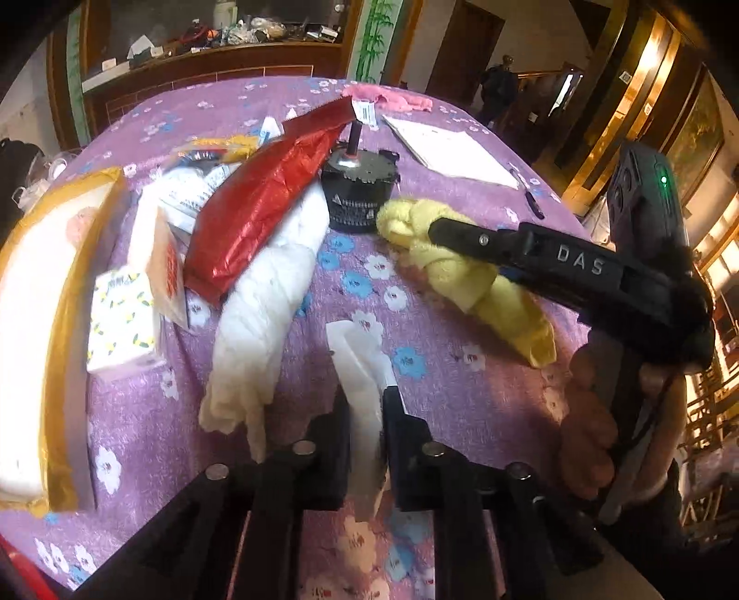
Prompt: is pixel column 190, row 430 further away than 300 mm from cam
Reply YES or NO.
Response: NO

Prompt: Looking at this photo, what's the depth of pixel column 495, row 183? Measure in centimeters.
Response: About 34.7 cm

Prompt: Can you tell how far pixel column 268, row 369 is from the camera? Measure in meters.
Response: About 0.129 m

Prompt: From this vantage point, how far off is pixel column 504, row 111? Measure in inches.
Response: About 87.9 in

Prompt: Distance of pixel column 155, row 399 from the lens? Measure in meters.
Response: About 0.125 m

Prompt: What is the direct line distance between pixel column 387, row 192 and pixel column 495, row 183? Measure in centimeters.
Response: About 24.5 cm

